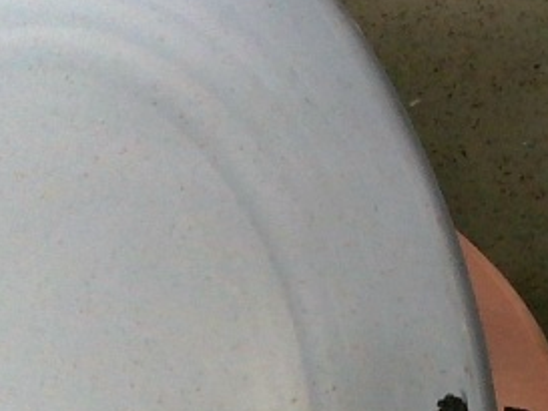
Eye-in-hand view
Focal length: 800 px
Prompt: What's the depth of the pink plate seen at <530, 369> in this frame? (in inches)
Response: around 8.4 in

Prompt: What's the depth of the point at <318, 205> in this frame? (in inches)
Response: around 4.9 in

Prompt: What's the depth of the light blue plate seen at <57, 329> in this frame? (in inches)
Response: around 5.9 in

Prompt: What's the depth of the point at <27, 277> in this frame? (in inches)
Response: around 6.1 in

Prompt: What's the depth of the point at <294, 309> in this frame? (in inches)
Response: around 5.0 in

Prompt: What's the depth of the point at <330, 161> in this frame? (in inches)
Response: around 4.7 in

